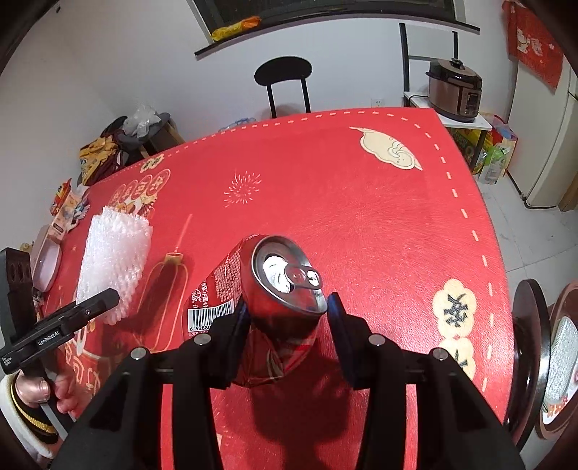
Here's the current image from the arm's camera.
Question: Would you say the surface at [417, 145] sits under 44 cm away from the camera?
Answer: yes

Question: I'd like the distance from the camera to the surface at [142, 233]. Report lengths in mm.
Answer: Around 178 mm.

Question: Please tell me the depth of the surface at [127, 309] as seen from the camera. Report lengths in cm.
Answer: Roughly 18.0 cm from the viewpoint.

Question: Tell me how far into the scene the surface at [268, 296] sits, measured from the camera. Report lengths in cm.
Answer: The depth is 9.6 cm.

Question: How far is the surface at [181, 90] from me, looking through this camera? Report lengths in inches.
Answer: 37.4 in from the camera.

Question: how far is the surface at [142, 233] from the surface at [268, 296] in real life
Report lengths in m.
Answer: approx 0.156 m

